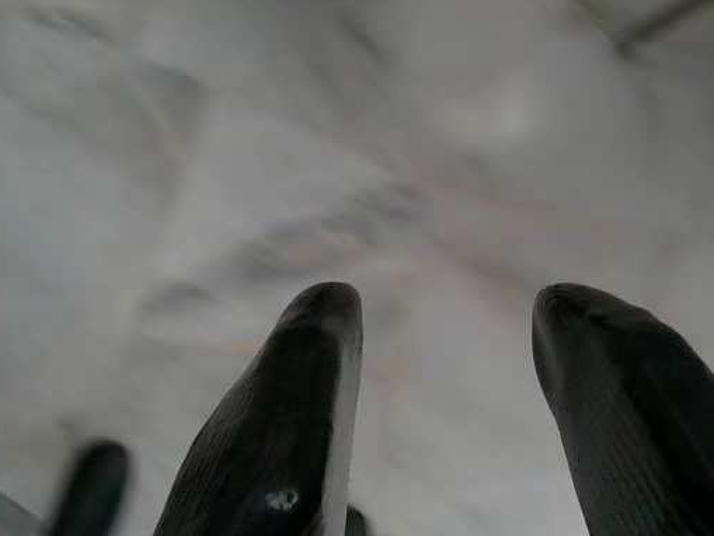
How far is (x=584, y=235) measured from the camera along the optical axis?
0.81m

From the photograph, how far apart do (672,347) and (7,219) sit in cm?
91.8

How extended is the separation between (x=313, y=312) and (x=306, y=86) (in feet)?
2.69

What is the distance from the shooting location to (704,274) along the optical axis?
0.81 metres

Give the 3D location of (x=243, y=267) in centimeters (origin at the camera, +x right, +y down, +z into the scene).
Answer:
(-15.1, -0.1, 76.3)

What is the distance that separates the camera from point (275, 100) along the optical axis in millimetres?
838

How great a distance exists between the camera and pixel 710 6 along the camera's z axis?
0.90m

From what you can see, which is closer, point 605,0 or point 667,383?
point 667,383

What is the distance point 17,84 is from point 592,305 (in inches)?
38.08

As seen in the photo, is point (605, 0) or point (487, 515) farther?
point (605, 0)

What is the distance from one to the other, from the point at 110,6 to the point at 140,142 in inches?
9.13

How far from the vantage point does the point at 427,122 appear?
0.83 m

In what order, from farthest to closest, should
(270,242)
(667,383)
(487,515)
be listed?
(270,242), (487,515), (667,383)

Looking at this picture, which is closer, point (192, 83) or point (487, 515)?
point (487, 515)

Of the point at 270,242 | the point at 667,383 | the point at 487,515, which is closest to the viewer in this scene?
the point at 667,383

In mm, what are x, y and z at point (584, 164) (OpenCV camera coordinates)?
(337, -153, 831)

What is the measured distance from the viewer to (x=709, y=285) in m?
0.80

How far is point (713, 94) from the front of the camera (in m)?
0.86

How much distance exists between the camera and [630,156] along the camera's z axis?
836 mm

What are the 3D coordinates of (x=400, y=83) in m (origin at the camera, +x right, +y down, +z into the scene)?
(0.066, -0.278, 0.849)

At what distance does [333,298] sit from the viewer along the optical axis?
0.08m

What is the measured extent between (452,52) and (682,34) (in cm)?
37.2

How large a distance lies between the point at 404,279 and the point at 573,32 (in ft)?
1.59
